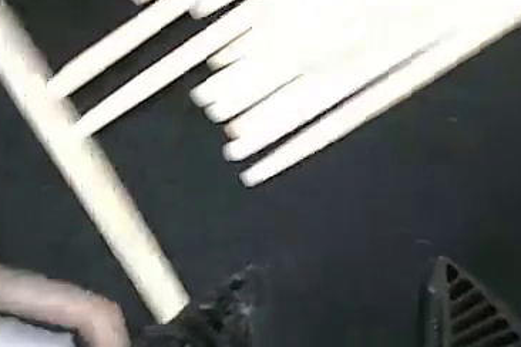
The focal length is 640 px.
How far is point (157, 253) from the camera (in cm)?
20.2
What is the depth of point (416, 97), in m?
0.20
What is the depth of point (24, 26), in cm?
17.7
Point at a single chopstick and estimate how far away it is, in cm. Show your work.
Location: (51, 125)
Opposite edges: (12, 98), (49, 74)
Span in pixels = √((49 - 12)² + (98 - 74)²) = 44 px
Physical span ≈ 1.3 cm
Depth = focal length · physical span / span in pixels = 640 · 1.3 / 44 = 18.9 cm
